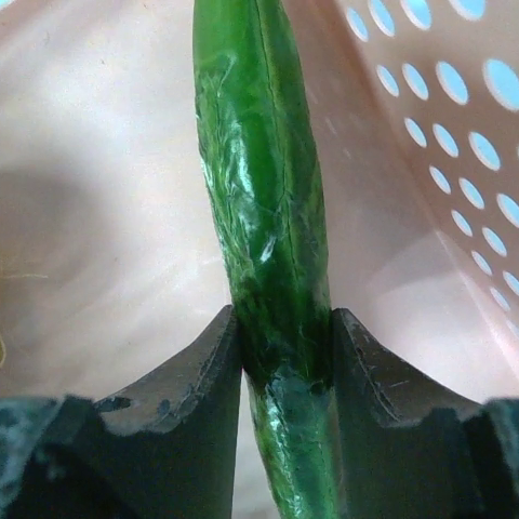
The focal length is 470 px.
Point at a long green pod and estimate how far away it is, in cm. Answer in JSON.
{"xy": [262, 173], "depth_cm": 10.7}
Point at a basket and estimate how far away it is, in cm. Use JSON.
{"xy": [14, 135], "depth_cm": 12.4}
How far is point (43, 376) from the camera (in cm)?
15.2
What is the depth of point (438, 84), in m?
0.096
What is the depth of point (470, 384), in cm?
18.0
